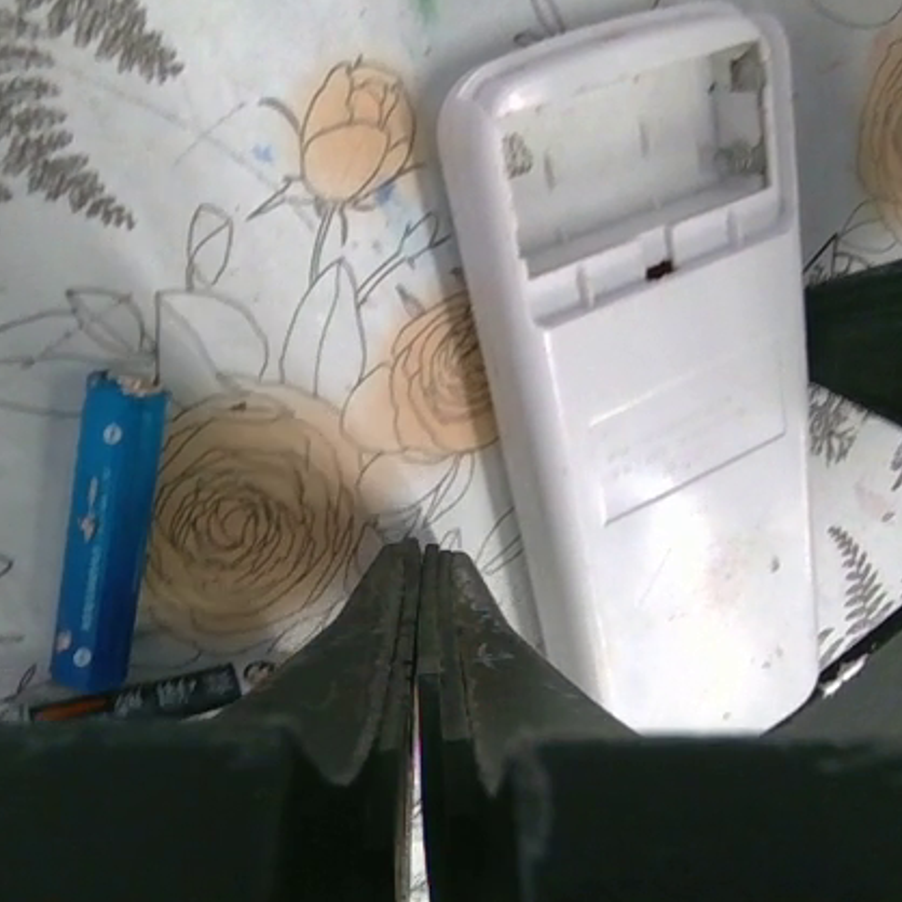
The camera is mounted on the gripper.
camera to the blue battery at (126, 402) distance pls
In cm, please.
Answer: 11.3 centimetres
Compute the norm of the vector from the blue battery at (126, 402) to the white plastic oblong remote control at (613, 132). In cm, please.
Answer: 8.0 centimetres
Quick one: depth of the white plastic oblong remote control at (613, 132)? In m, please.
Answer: 0.138 metres
